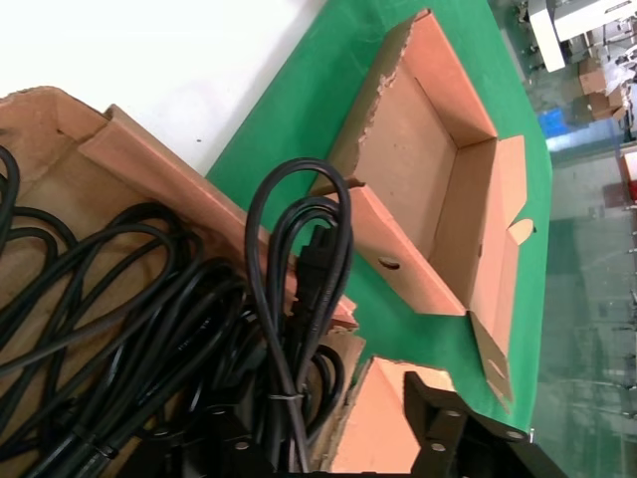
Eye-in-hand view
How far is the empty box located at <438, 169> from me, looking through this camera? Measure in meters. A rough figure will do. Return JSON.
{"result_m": 0.47}

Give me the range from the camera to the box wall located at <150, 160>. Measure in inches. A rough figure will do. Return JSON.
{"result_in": 7}

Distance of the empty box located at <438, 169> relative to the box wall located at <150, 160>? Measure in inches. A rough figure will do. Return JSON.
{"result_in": 15}

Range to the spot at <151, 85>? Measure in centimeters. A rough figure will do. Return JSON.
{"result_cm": 24}

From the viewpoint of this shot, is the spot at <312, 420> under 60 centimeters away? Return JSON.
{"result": true}

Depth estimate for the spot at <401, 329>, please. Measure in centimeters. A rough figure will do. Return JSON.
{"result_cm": 37}

